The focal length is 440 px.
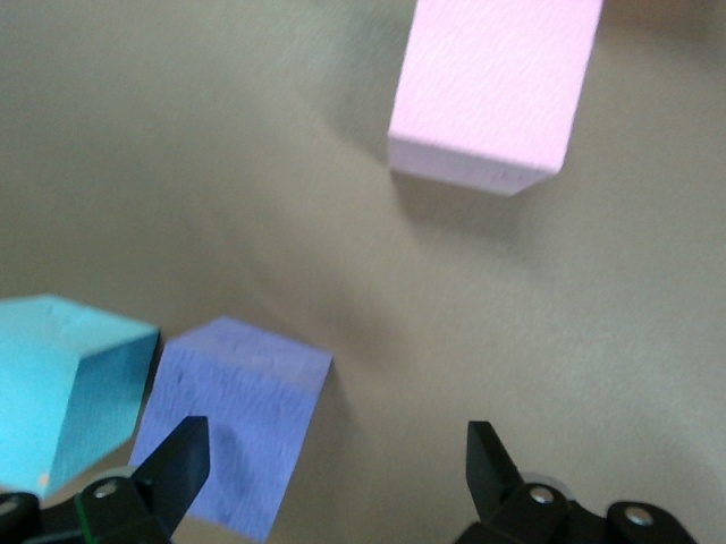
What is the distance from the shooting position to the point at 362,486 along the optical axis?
22.0cm

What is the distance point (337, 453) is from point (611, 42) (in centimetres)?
23.6

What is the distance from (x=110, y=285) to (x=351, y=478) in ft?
0.509

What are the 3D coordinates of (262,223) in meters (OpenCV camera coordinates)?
(-0.051, -0.026, 0.214)

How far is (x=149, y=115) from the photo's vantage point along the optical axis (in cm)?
21.3

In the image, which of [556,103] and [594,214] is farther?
[594,214]

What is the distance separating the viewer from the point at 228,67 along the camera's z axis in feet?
0.688

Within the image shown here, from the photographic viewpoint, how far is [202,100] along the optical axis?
0.694ft

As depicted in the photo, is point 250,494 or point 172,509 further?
point 250,494

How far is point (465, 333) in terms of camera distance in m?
0.213

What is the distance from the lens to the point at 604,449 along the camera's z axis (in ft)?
0.701

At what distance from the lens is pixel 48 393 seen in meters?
0.163

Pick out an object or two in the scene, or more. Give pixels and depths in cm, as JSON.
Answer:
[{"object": "blue block", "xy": [64, 384], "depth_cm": 16.3}]

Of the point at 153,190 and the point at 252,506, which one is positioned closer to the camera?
the point at 252,506

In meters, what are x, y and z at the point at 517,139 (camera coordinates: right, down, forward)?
(0.050, -0.045, 0.145)

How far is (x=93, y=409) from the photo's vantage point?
18.2 centimetres

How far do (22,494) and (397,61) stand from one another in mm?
207

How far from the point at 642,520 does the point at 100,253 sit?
0.239 meters
